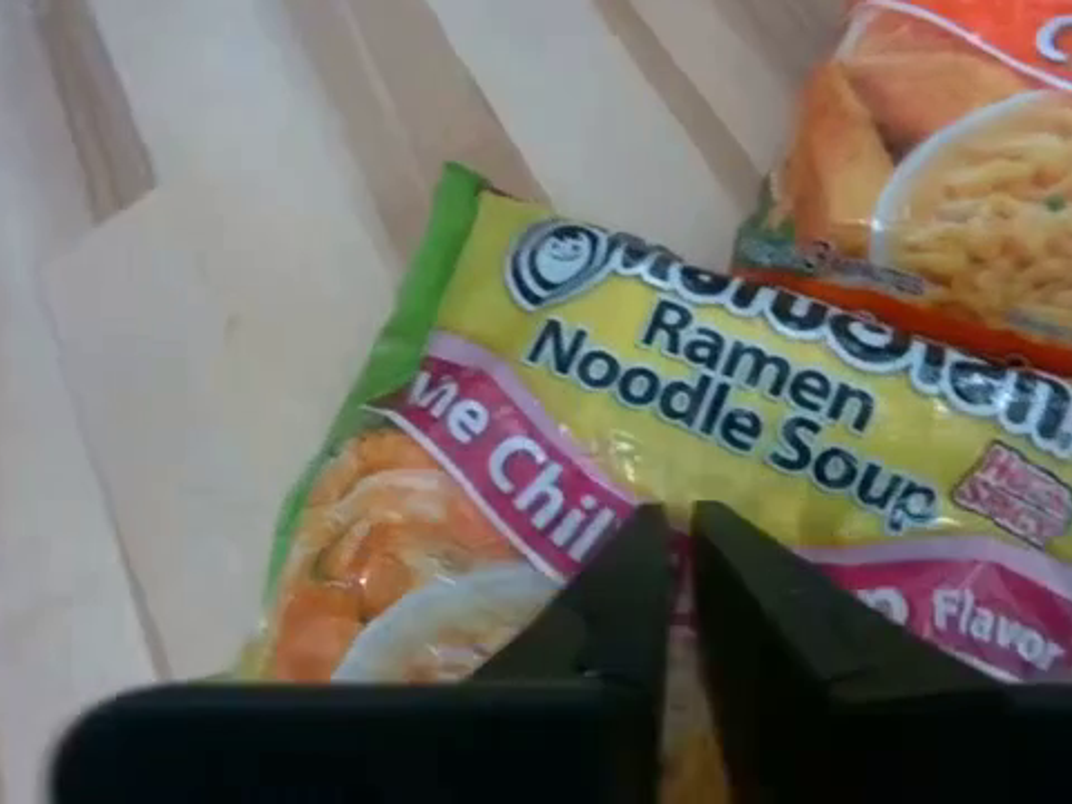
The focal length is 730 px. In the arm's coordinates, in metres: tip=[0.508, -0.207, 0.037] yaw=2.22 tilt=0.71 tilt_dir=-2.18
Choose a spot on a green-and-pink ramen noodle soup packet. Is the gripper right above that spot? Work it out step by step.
Green-and-pink ramen noodle soup packet: at (798, 414)
Spot straight below the gripper: (722, 563)
Error right in the picture ≈ 0.018 m
Error up in the picture ≈ 0.017 m
Picture right, in the arm's axes = (cos(yaw), sin(yaw)) = (cos(2.22), sin(2.22)) = (-0.605, 0.797)
Picture up, in the arm's axes = (-sin(yaw), cos(yaw)) = (-0.797, -0.605)
Move = error right × picture right + error up × picture up = 0.018 × (-0.605, 0.797) + 0.017 × (-0.797, -0.605) = (-0.024, 0.004) m
Goal = tip + move = (0.508, -0.207) + (-0.024, 0.004) = (0.484, -0.203) m
Distance to move = √((-0.024)² + 0.004²) = 0.024 m
Lined up (within 0.02 m)? 0.024 ≥ 0.02, so no
